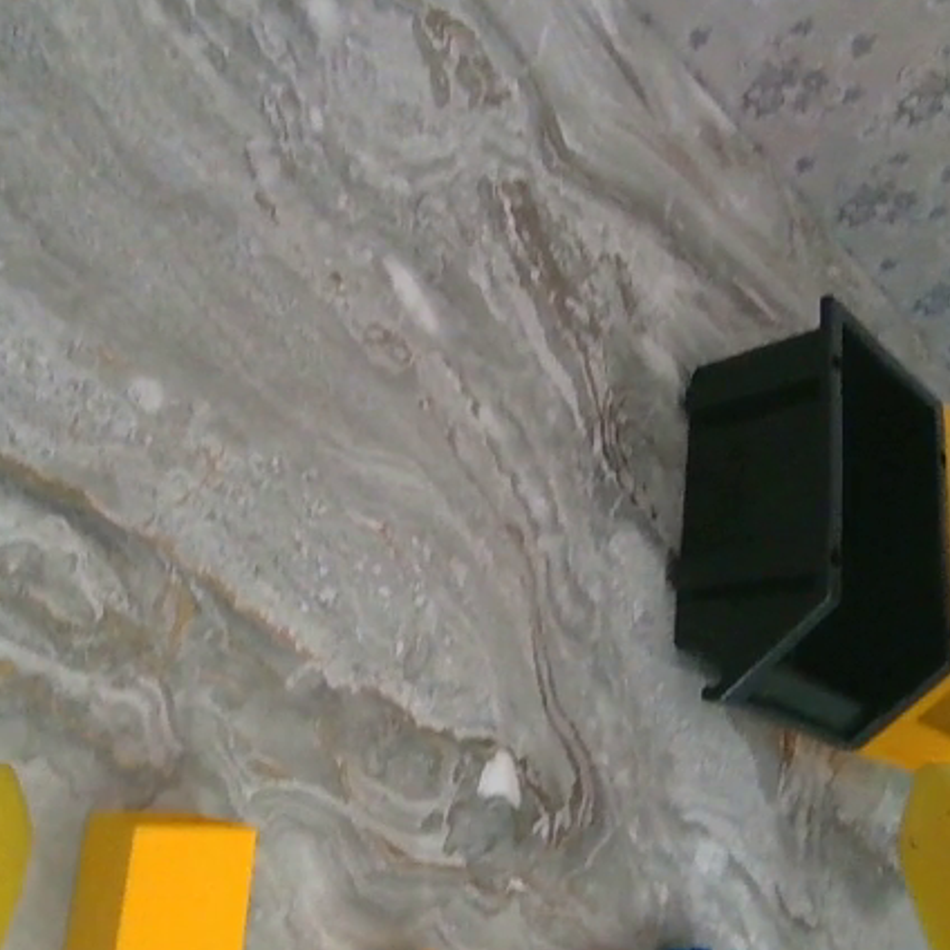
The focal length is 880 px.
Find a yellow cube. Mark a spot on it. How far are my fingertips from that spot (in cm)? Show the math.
Where the fingertips would meet: pixel (462, 813), depth ≈ 9.3 cm
Yellow cube: pixel (162, 879), depth ≈ 20.1 cm
Forward = object depth - fingertip depth = 20.1 - 9.3 = 10.8 cm
Right of the fingertips ≈ -6.7 cm
Down from the fingertips ≈ 5.6 cm
Straight-line distance = √(forward² + right² + down²) = √(10.8² + (-6.7)² + 5.6²) = 13.9 cm
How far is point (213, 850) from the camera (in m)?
0.209
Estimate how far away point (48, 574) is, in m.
0.227
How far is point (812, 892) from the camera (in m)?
0.433
